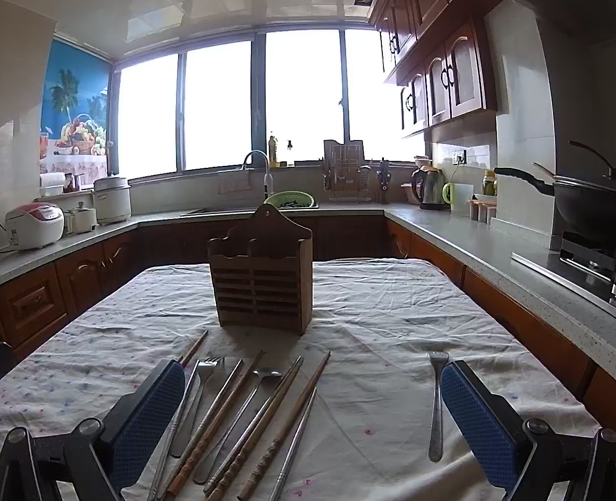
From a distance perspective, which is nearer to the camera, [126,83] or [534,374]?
[534,374]

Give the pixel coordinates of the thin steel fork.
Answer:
[437, 403]

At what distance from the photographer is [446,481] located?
0.172 meters

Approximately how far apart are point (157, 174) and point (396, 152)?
1959mm

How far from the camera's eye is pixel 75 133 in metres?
1.710

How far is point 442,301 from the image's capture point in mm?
529

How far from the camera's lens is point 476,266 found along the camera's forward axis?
613 mm

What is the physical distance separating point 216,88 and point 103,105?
3.439 feet

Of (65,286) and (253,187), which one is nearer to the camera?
(65,286)

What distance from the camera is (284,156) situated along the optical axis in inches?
84.18

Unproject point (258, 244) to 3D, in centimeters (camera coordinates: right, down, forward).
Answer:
(-7.3, -0.9, 44.8)

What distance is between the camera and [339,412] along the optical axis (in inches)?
10.85

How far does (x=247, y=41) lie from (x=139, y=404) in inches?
107.15

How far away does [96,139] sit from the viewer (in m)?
1.999

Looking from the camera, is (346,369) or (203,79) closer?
(346,369)

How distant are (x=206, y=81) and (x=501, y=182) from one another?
7.492 feet

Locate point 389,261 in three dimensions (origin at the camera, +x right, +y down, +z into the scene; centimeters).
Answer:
(21.3, 2.7, 78.2)

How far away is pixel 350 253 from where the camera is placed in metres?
1.650
